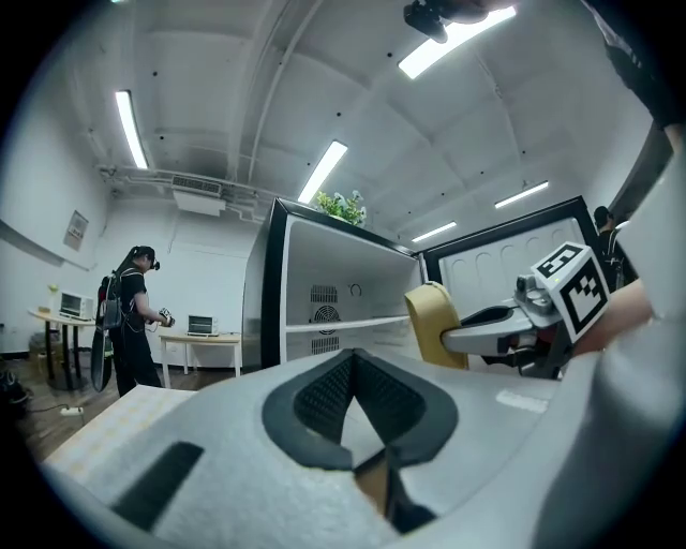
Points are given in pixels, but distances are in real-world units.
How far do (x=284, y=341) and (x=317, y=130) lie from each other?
286.7 centimetres

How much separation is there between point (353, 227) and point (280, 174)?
324.0 cm

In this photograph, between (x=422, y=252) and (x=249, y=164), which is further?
(x=249, y=164)

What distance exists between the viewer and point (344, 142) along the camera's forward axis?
2.189 m

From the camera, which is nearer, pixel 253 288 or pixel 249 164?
pixel 253 288

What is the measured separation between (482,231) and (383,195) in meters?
3.695

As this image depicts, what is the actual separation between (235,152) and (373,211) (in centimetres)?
334.6

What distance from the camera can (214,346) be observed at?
222.7cm

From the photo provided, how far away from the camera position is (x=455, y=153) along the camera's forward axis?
2.269 metres

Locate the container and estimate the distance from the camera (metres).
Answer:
(434, 321), 0.178 metres

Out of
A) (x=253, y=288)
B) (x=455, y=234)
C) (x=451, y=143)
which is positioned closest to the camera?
(x=253, y=288)

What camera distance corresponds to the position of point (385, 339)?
47.7cm

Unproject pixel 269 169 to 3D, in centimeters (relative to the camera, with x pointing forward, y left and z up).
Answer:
(252.3, 141.0, 190.8)

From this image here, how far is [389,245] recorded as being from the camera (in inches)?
14.20

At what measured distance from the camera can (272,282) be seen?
18.1 centimetres

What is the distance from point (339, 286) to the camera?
1.635 feet

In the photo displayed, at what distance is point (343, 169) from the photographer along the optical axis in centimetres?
277.1

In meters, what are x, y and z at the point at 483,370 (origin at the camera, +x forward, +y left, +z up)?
(0.261, -0.305, -0.216)
